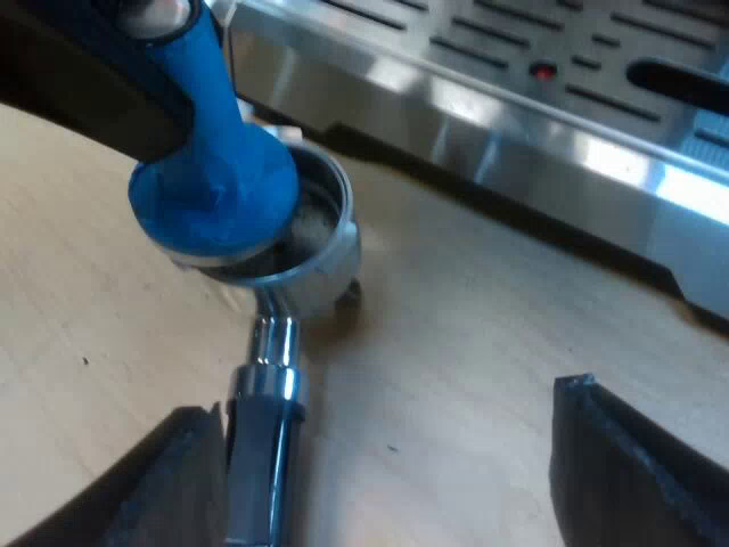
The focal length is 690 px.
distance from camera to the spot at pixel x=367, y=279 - 28.8 cm
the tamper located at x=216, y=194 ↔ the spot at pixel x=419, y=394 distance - 10.7 cm
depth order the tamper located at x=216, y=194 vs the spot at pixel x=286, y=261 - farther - The spot at pixel x=286, y=261
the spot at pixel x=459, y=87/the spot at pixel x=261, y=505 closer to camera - The spot at pixel x=261, y=505
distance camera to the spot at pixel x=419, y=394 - 25.5 cm
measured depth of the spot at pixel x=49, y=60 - 14.8 cm
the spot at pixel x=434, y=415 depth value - 25.0 cm
